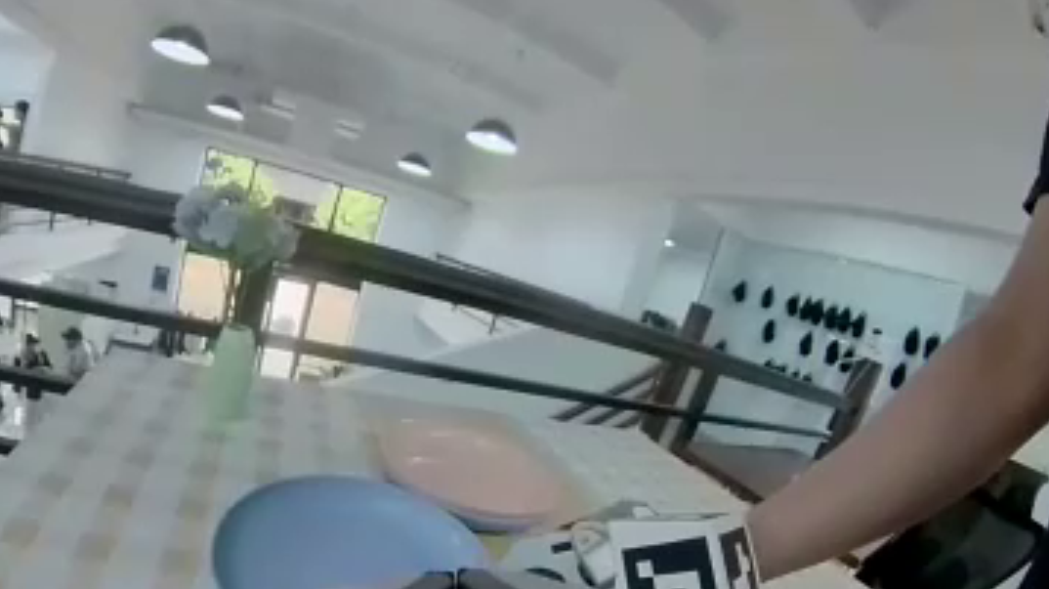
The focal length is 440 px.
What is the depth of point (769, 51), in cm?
269.9
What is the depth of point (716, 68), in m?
3.133
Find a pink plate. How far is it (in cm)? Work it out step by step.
Pixel: (482, 476)
Edge pixels: (390, 423), (550, 515)
Apparent size = sqrt((550 - 390)^2 + (515 - 423)^2) = 185 px
Real size: about 26.1 cm
Depth = focal length * real size / apparent size = 440 * 26.1 / 185 = 62.1 cm
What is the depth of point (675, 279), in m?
4.619
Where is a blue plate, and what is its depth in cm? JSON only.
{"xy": [294, 537], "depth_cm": 38.0}
